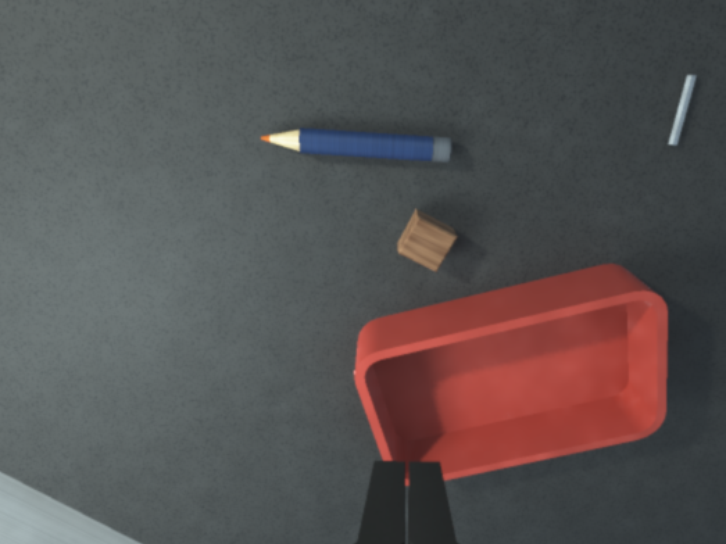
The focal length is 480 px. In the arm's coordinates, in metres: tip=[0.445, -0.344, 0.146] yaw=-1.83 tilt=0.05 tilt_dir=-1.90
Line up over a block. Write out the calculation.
Block: pixel (426, 240)
Spot straight below the gripper: (391, 219)
Error right in the image ≈ 0.023 m
Error up in the image ≈ -0.008 m
Image right, in the arm's axes = (cos(yaw), sin(yaw)) = (cos(-1.83), sin(-1.83)) = (-0.256, -0.967)
Image up, in the arm's axes = (-sin(yaw), cos(yaw)) = (0.967, -0.256)
Move = error right · image right + error up · image up = 0.023 · (-0.256, -0.967) + (-0.008) · (0.967, -0.256) = (-0.014, -0.020) m
Target = tip + move = (0.445, -0.344) + (-0.014, -0.020) = (0.431, -0.364) m
Length of the move = √((-0.014)² + (-0.020)²) = 0.024 m
Lined up to begin with (within 0.02 m)? 0.024 ≥ 0.02, so no
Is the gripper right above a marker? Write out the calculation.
Marker: pixel (365, 145)
Spot straight below the gripper: (391, 219)
Error right in the image ≈ -0.016 m
Error up in the image ≈ 0.050 m
Image right, in the arm's axes = (cos(yaw), sin(yaw)) = (cos(-1.83), sin(-1.83)) = (-0.256, -0.967)
Image up, in the arm's axes = (-sin(yaw), cos(yaw)) = (0.967, -0.256)
Move = error right · image right + error up · image up = -0.016 · (-0.256, -0.967) + 0.050 · (0.967, -0.256) = (0.052, 0.003) m
Target = tip + move = (0.445, -0.344) + (0.052, 0.003) = (0.497, -0.341) m
Length of the move = √(0.052² + 0.003²) = 0.052 m
Lined up (within 0.02 m)? 0.052 ≥ 0.02, so no
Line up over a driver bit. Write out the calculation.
Driver bit: pixel (682, 108)
Spot straight below the gripper: (391, 219)
Error right in the image ≈ 0.183 m
Error up in the image ≈ 0.070 m
Image right, in the arm's axes = (cos(yaw), sin(yaw)) = (cos(-1.83), sin(-1.83)) = (-0.256, -0.967)
Image up, in the arm's axes = (-sin(yaw), cos(yaw)) = (0.967, -0.256)
Move = error right · image right + error up · image up = 0.183 · (-0.256, -0.967) + 0.070 · (0.967, -0.256) = (0.021, -0.195) m
Target = tip + move = (0.445, -0.344) + (0.021, -0.195) = (0.466, -0.539) m
Length of the move = √(0.021² + (-0.195)²) = 0.196 m
Lined up to begin with (within 0.02 m)? 0.196 ≥ 0.02, so no
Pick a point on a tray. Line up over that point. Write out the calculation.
Tray: pixel (517, 372)
Spot straight below the gripper: (391, 219)
Error right in the image ≈ 0.101 m
Error up in the image ≈ -0.127 m
Image right, in the arm's axes = (cos(yaw), sin(yaw)) = (cos(-1.83), sin(-1.83)) = (-0.256, -0.967)
Image up, in the arm's axes = (-sin(yaw), cos(yaw)) = (0.967, -0.256)
Move = error right · image right + error up · image up = 0.101 · (-0.256, -0.967) + (-0.127) · (0.967, -0.256) = (-0.149, -0.065) m
Target = tip + move = (0.445, -0.344) + (-0.149, -0.065) = (0.296, -0.409) m
Length of the move = √((-0.149)² + (-0.065)²) = 0.163 m
Lined up to begin with (within 0.02 m)? 0.163 ≥ 0.02, so no
